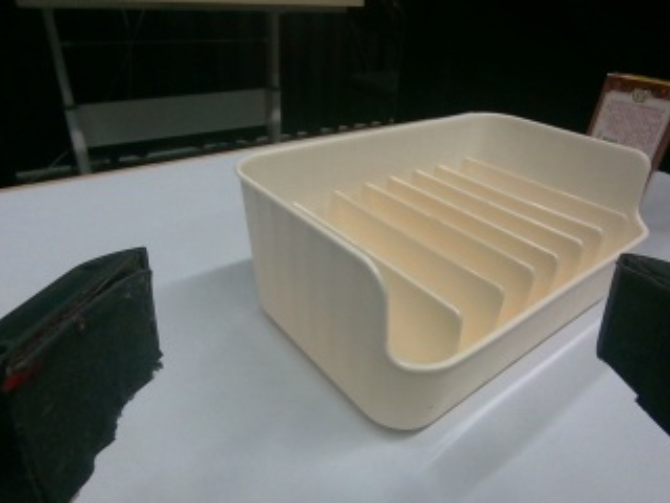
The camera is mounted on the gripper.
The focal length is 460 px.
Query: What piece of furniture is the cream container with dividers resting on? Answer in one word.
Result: Table
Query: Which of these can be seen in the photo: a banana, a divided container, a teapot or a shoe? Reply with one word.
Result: Container
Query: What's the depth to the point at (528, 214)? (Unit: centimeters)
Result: 28.7 cm
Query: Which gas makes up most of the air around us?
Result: Nitrogen
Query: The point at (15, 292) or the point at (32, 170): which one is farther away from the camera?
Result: The point at (32, 170)
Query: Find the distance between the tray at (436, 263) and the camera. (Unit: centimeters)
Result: 22.6 cm
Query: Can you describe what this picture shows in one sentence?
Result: A cream-coloured plastic container with a row of thin dividers sits on a white surface between two dark gripper fingers, with a dark background behind it.
